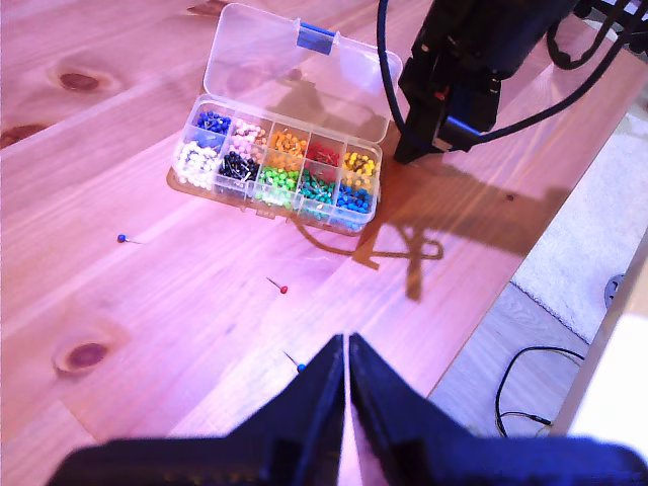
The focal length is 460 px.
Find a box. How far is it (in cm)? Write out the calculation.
Pixel: (294, 103)
Edges: (204, 94), (379, 142)
Apparent size = sqrt((379 - 204)^2 + (142 - 94)^2) = 181 px
Actual size ≈ 12.7 cm
Depth = focal length * actual size / apparent size = 460 * 12.7 / 181 = 32.3 cm
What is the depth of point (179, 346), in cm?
23.2
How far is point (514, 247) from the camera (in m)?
0.322
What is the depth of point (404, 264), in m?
0.292
